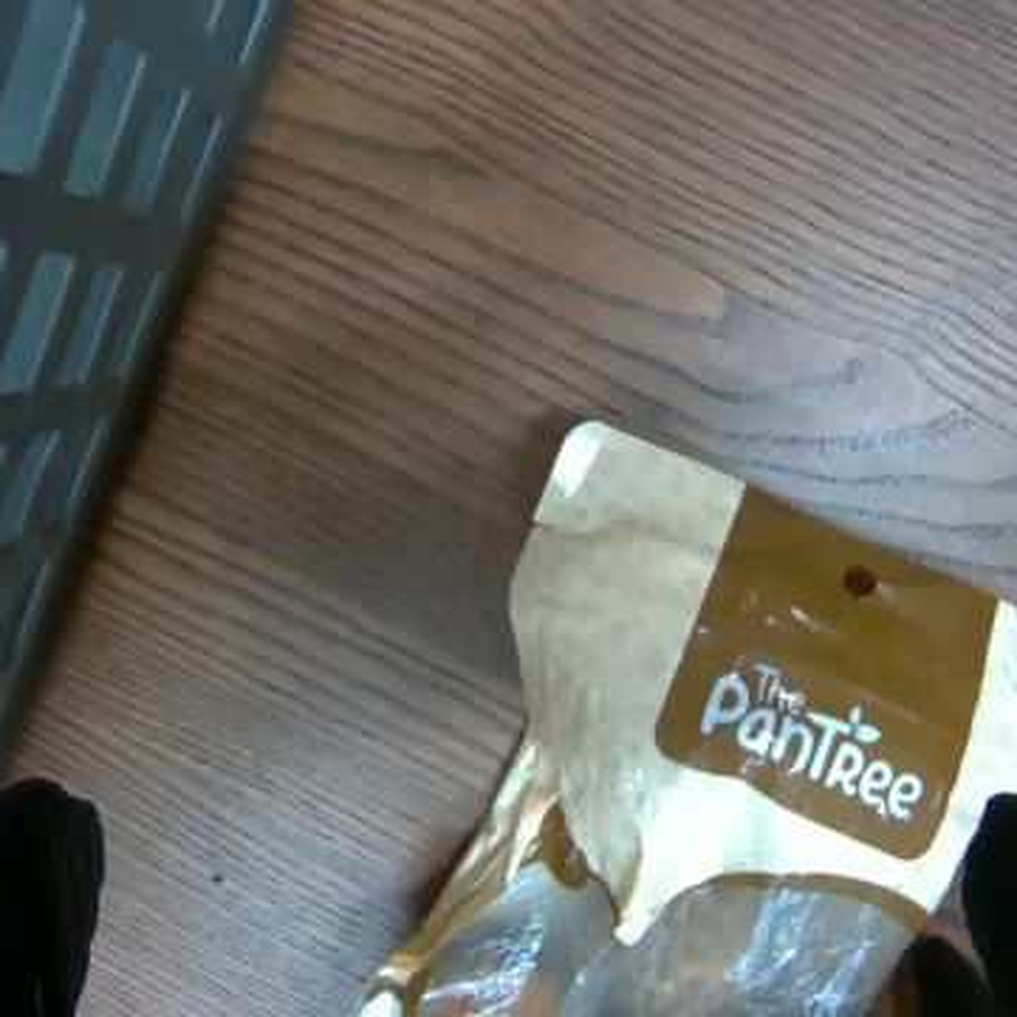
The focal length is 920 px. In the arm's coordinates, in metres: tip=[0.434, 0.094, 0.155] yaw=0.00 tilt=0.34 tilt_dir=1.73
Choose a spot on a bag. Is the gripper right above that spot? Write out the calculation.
Bag: pixel (817, 750)
Where the gripper would land: (550, 588)
Error right in the image: about 0.062 m
Error up in the image: about -0.033 m
Image right, in the arm's axes = (cos(yaw), sin(yaw)) = (cos(0.00), sin(0.00)) = (1.000, 0.000)
Image up, in the arm's axes = (-sin(yaw), cos(yaw)) = (0.000, 1.000)
Move = error right * image right + error up * image up = 0.062 * (1.000, 0.000) + (-0.033) * (0.000, 1.000) = (0.062, -0.033) m
Goal = tip + move = (0.434, 0.094) + (0.062, -0.033) = (0.496, 0.061) m
Length of the move = sqrt(0.062^2 + (-0.033)^2) = 0.070 m
Lined up (within 0.02 m)? 0.070 >= 0.02, so no
